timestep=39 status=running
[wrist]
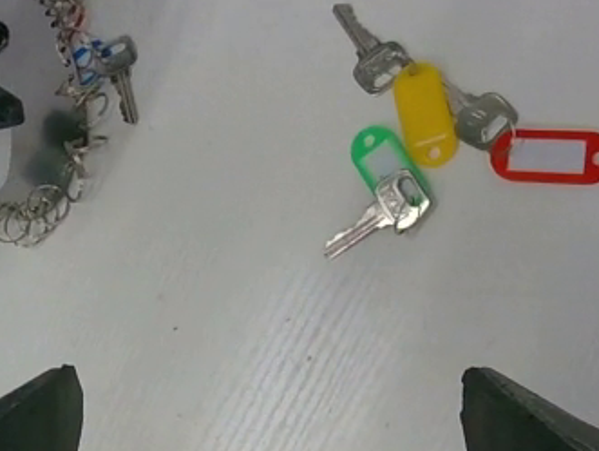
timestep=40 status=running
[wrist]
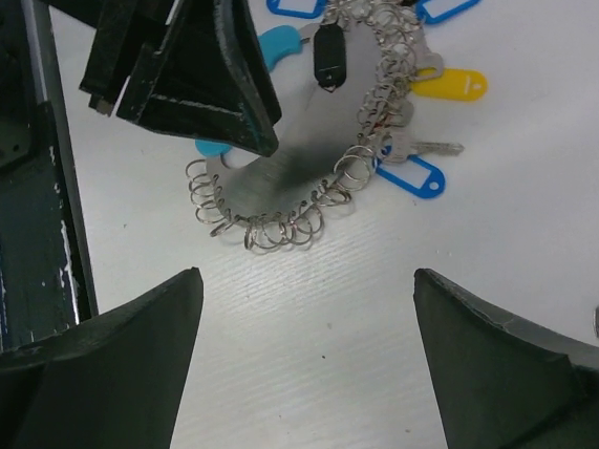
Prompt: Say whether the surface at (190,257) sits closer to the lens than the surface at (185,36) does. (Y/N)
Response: N

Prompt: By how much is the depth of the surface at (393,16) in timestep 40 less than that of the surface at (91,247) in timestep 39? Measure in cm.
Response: 8.4 cm

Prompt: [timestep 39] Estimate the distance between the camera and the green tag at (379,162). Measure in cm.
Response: 32.4 cm

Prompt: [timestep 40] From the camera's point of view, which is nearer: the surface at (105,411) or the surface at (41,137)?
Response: the surface at (105,411)

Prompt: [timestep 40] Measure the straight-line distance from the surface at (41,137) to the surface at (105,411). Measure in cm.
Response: 33.1 cm

